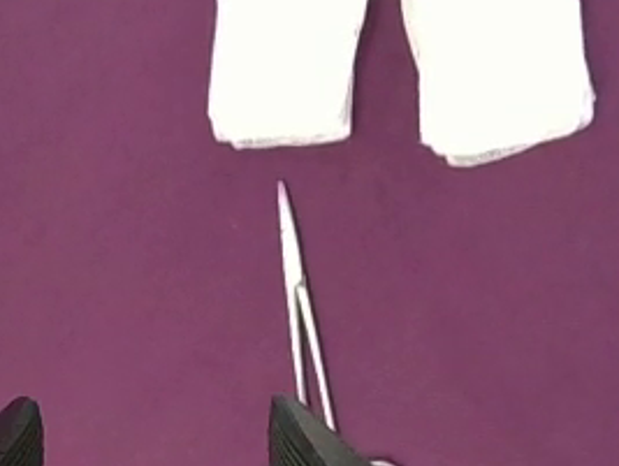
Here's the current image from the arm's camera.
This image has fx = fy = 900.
sensor-to-spot at pixel (601, 133) distance (cm): 30.5
sensor-to-spot at pixel (260, 63) distance (cm): 31.7
sensor-to-spot at pixel (212, 374) distance (cm): 32.9
sensor-to-spot at pixel (392, 105) distance (cm): 31.8
sensor-to-spot at pixel (372, 56) distance (cm): 32.0
